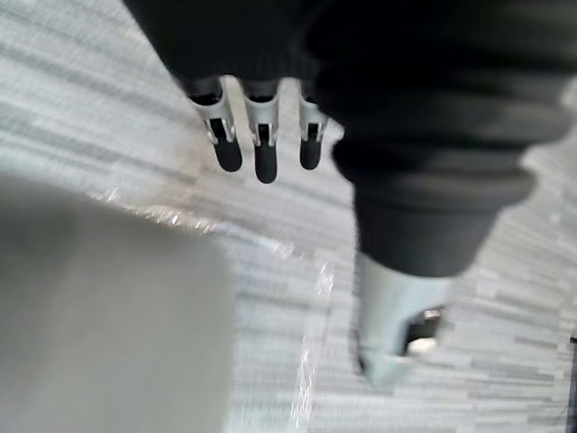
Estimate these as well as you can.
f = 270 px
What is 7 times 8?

7 times 8 is 56.

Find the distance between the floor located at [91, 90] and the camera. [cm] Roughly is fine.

50 centimetres

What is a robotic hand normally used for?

It is used for grasping and moving objects.

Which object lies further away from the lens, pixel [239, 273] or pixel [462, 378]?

pixel [462, 378]

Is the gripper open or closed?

It looks open.

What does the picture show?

A blurry view of black and silver robot fingers above a grey streaked surface, with a plain grey shape at the lower left and some shiny, clear material beside it.

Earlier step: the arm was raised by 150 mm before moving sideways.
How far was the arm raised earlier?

150 mm

